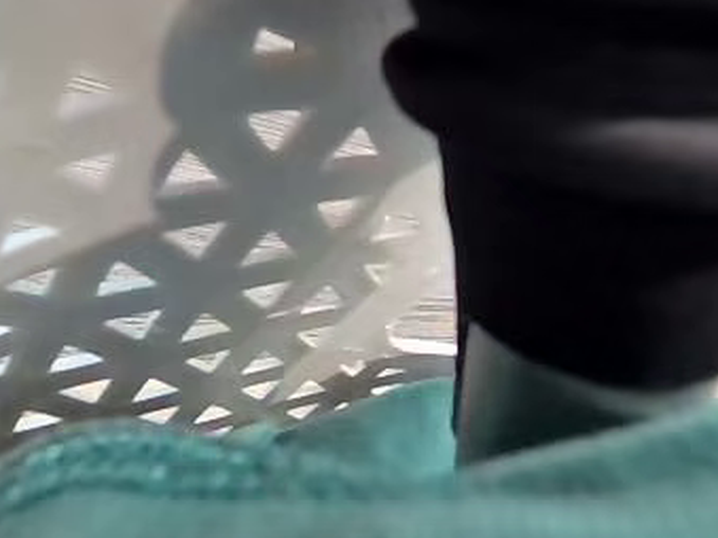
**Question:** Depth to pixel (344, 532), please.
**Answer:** about 5.6 cm

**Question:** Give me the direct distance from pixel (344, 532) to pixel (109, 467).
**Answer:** about 4.0 cm

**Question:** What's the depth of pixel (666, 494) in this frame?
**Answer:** about 5.5 cm

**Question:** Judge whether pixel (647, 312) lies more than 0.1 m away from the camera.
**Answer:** no

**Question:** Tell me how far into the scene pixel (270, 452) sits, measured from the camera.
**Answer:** about 8.7 cm

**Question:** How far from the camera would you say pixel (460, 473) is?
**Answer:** about 6.5 cm

